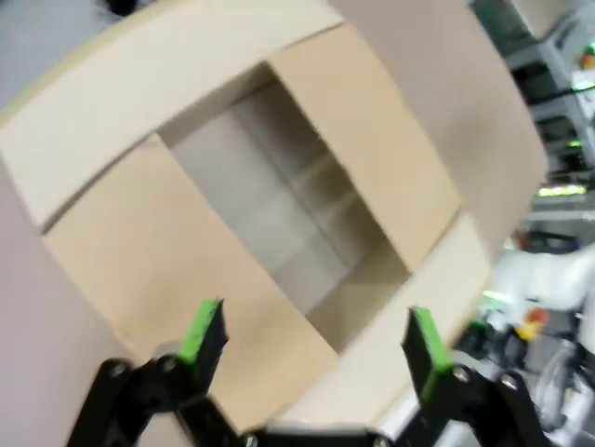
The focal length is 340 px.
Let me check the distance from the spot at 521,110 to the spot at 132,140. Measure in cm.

approximately 72.1 centimeters

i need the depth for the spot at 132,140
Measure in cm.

approximately 23.8 centimeters

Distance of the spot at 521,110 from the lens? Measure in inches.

approximately 22.9 inches

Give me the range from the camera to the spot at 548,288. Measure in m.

approximately 0.520 meters

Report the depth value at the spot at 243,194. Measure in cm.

approximately 37.5 centimeters

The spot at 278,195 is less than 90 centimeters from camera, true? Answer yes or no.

yes

